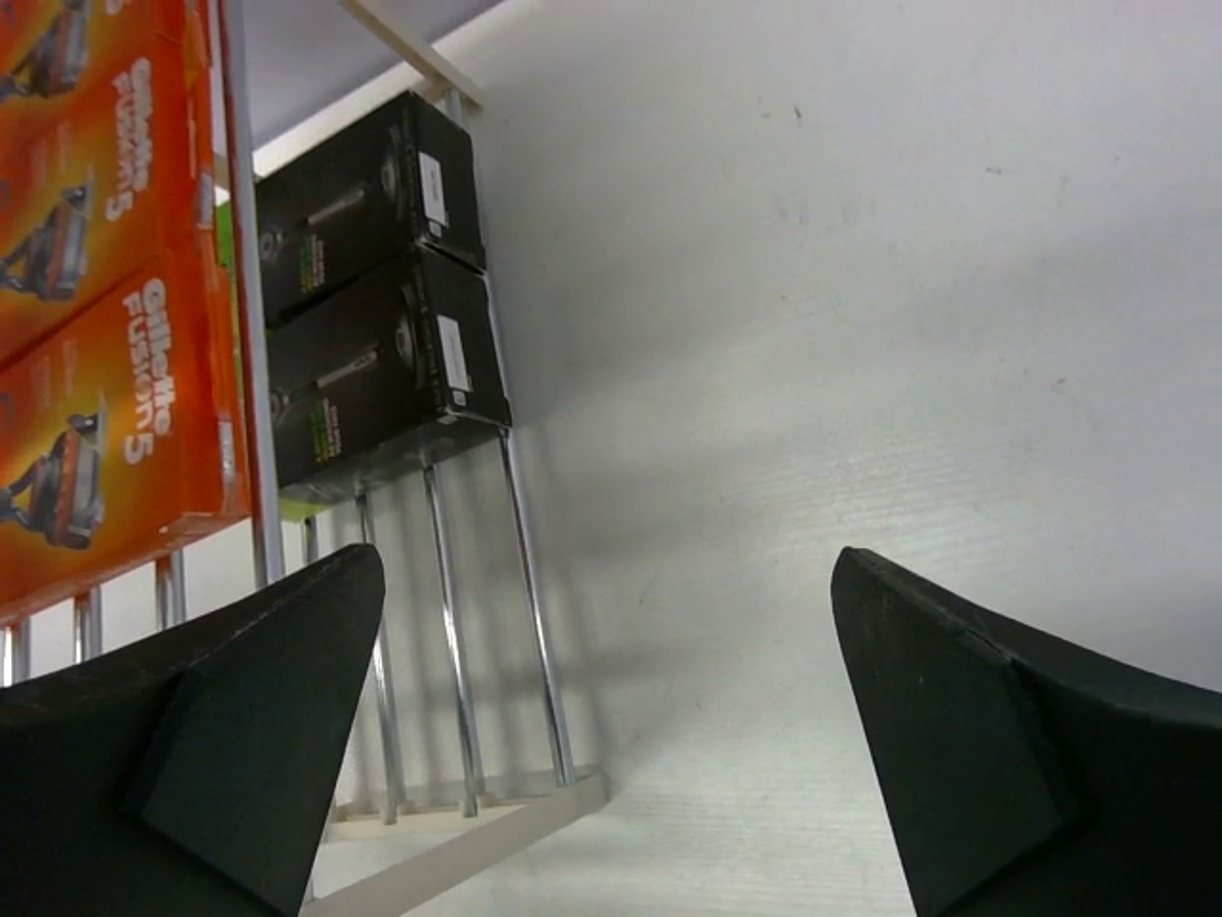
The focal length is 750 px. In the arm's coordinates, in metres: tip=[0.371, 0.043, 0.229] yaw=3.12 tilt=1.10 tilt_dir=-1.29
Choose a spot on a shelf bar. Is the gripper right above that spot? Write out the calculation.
Shelf bar: at (264, 488)
Spot straight below the gripper: (848, 563)
Offset right in the image: about -0.158 m
Offset up in the image: about 0.024 m
Image right, in the arm's axes = (cos(yaw), sin(yaw)) = (cos(3.12), sin(3.12)) = (-1.000, 0.022)
Image up, in the arm's axes = (-sin(yaw), cos(yaw)) = (-0.022, -1.000)
Move = offset right * image right + offset up * image up = -0.158 * (-1.000, 0.022) + 0.024 * (-0.022, -1.000) = (0.157, -0.027) m
New position = tip + move = (0.371, 0.043) + (0.157, -0.027) = (0.528, 0.016) m
Distance to move = sqrt(0.157^2 + (-0.027)^2) = 0.159 m
Lined up (within 0.02 m)? 0.159 >= 0.02, so no
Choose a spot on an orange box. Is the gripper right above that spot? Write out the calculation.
Orange box: at (111, 190)
Spot straight below the gripper: (848, 563)
Offset right in the image: about -0.226 m
Offset up in the image: about 0.141 m
Image right, in the arm's axes = (cos(yaw), sin(yaw)) = (cos(3.12), sin(3.12)) = (-1.000, 0.022)
Image up, in the arm's axes = (-sin(yaw), cos(yaw)) = (-0.022, -1.000)
Move = offset right * image right + offset up * image up = -0.226 * (-1.000, 0.022) + 0.141 * (-0.022, -1.000) = (0.223, -0.146) m
New position = tip + move = (0.371, 0.043) + (0.223, -0.146) = (0.594, -0.103) m
Distance to move = sqrt(0.223^2 + (-0.146)^2) = 0.267 m
Lined up (within 0.02 m)? 0.267 >= 0.02, so no
